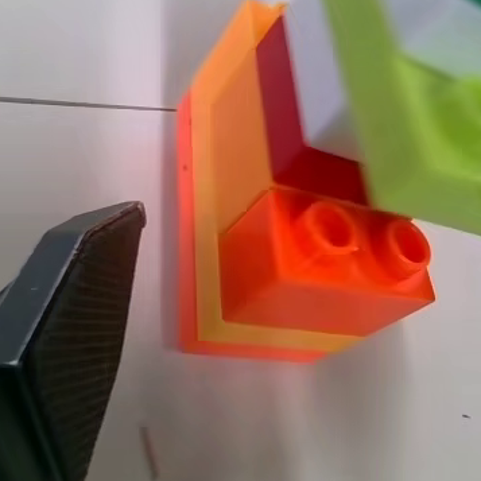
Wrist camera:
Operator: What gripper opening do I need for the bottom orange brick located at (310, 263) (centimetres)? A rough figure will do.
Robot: 4 centimetres.
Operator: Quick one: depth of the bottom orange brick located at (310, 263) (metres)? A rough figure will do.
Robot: 0.09 metres.
